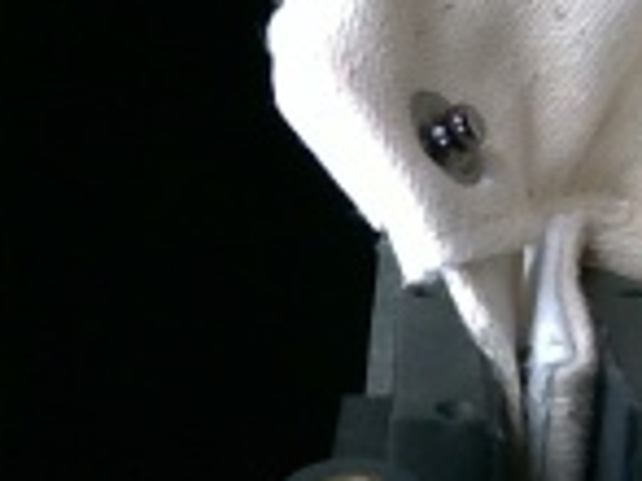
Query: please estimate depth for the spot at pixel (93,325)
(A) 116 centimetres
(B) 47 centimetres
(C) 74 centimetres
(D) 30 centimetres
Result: A
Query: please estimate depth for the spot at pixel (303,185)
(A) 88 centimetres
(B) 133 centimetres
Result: B
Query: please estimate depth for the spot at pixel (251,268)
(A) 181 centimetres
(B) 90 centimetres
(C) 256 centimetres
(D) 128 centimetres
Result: D
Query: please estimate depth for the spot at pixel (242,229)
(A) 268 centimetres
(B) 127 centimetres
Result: B
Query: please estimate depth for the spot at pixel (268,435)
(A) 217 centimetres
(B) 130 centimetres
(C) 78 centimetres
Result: B
